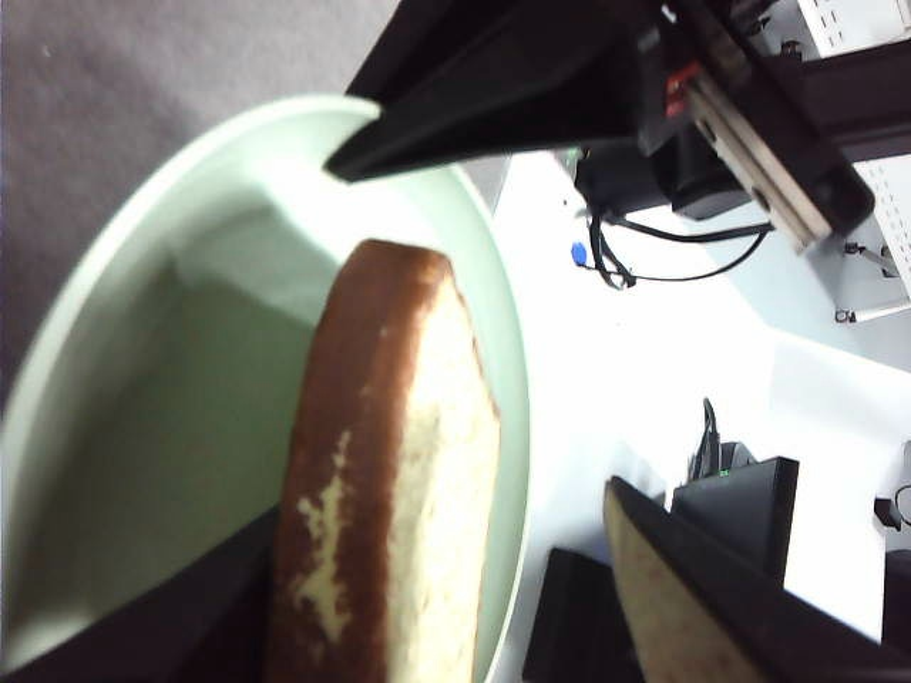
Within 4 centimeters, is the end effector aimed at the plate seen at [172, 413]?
no
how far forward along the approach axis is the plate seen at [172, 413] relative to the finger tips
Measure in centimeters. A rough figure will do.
2 centimeters
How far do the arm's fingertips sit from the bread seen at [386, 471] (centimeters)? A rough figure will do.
5 centimeters
